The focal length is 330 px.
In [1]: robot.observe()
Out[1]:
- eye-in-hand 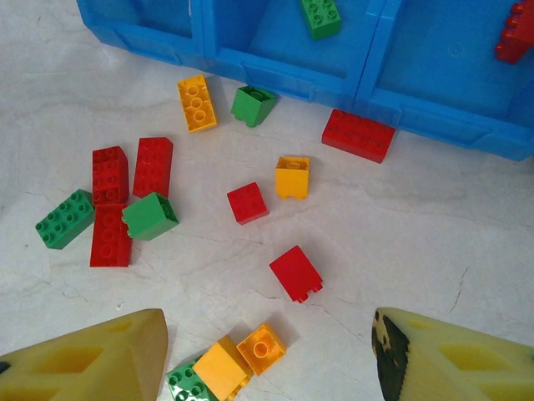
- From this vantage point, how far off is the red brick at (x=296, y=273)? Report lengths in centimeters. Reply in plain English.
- Its depth is about 28.6 cm.
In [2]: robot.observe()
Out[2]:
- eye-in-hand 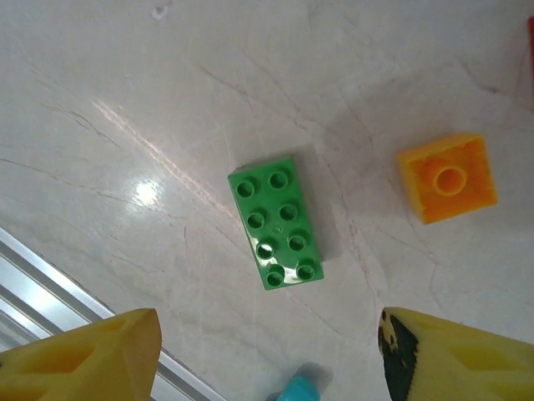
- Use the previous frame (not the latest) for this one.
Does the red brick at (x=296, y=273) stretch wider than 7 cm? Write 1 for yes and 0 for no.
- 0
